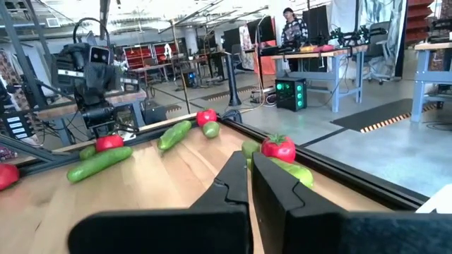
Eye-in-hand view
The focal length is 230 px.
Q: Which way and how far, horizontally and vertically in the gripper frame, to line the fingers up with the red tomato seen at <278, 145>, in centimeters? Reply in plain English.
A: The sideways and vertical offset from the gripper's axis to the red tomato seen at <278, 145> is 9.0 centimeters to the right and 13.0 centimeters down.
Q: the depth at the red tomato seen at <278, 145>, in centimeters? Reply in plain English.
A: The camera is 43.5 centimeters from the red tomato seen at <278, 145>.
